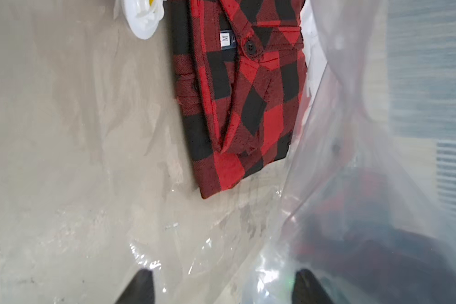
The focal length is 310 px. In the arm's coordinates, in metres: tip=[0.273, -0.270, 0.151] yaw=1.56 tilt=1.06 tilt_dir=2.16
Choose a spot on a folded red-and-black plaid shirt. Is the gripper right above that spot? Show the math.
Folded red-and-black plaid shirt: at (230, 35)
Going straight down, the gripper lands at: (33, 216)
Error right in the image ≈ 0.149 m
Error up in the image ≈ 0.127 m
Image right, in the arm's axes = (cos(yaw), sin(yaw)) = (cos(1.56), sin(1.56)) = (0.011, 1.000)
Image up, in the arm's axes = (-sin(yaw), cos(yaw)) = (-1.000, 0.011)
Move = error right × image right + error up × image up = 0.149 × (0.011, 1.000) + 0.127 × (-1.000, 0.011) = (-0.125, 0.150) m
Target = tip + move = (0.273, -0.270) + (-0.125, 0.150) = (0.148, -0.120) m
Distance to move = √((-0.125)² + 0.150²) = 0.195 m
Lined up (within 0.02 m)? 0.195 ≥ 0.02, so no
